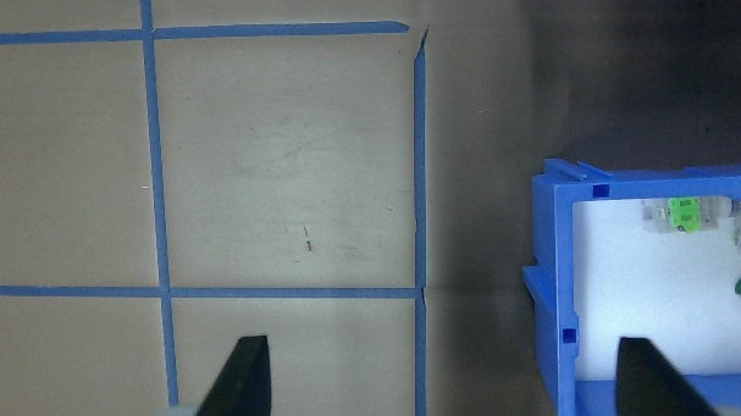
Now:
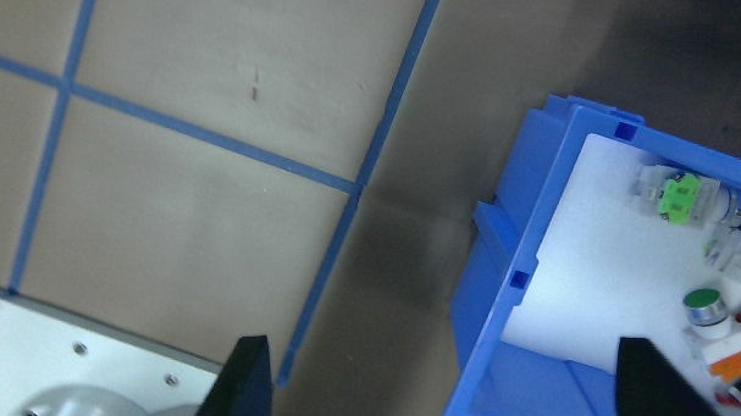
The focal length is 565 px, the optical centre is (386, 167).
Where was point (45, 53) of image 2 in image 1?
[142, 273]
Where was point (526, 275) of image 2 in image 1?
[573, 329]
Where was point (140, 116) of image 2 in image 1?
[228, 295]
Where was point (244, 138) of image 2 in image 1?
[314, 283]
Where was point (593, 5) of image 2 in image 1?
[551, 75]
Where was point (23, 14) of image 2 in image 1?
[117, 250]
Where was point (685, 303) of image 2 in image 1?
[737, 292]
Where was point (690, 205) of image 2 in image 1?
[697, 212]
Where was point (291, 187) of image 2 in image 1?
[364, 309]
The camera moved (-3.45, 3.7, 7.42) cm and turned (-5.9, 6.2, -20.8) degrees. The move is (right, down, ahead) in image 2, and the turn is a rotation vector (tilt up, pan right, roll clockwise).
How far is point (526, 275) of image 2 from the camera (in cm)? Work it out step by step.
In image 1: (573, 329)
Lens distortion: small
Corrected for the turn = (573, 329) rotated by (5.9, -6.2, 20.8) degrees = (449, 308)
Parallax in x = 449 - 526 = -77 px
Pixels from centre = 449 - 386 = 63 px
Depth = (focal length * move right - pixels from centre * move ahead) / parallax = (565 * (-3.45) - 63 * 7.42) / (-77) = (-1949.25 - 467.46) / (-77) = -2416.71 / (-77) = 31.4 cm
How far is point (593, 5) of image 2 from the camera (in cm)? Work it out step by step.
In image 1: (551, 75)
Lens distortion: small
Corrected for the turn = (551, 75) rotated by (5.9, -6.2, 20.8) degrees = (522, 72)
Parallax in x = 522 - 593 = -71 px
Pixels from centre = 522 - 386 = 136 px
Depth = (focal length * move right - pixels from centre * move ahead) / parallax = (565 * (-3.45) - 136 * 7.42) / (-71) = (-1949.25 - 1009.12) / (-71) = -2958.37 / (-71) = 41.7 cm
